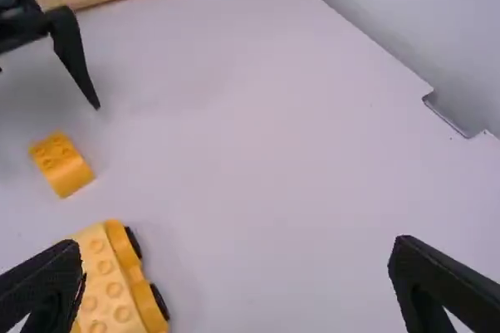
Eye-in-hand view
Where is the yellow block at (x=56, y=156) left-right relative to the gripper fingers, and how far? 15.6 cm to the left.
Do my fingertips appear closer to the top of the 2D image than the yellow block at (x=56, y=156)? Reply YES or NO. NO.
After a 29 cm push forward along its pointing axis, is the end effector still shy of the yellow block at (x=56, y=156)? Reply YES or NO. NO
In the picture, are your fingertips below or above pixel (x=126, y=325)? Above.
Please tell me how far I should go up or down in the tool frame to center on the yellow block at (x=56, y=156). 6.3 cm down.
